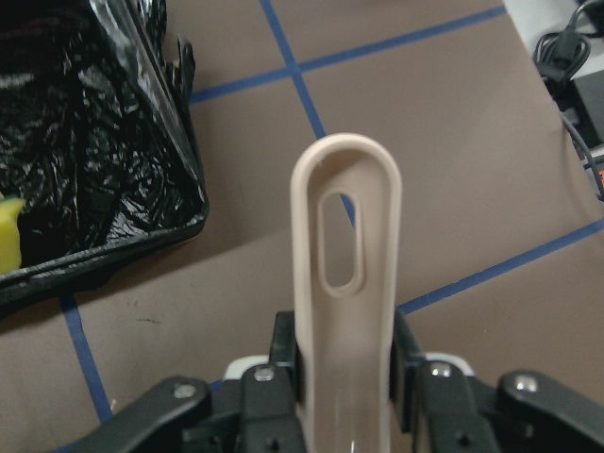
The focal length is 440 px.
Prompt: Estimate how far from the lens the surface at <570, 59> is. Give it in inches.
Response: 19.6in

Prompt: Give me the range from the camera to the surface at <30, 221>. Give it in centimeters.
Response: 33.4cm

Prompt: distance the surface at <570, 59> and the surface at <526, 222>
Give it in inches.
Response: 8.9in

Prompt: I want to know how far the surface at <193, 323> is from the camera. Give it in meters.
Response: 0.350m

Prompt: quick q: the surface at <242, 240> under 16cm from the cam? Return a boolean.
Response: False

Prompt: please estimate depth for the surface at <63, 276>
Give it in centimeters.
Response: 26.3cm

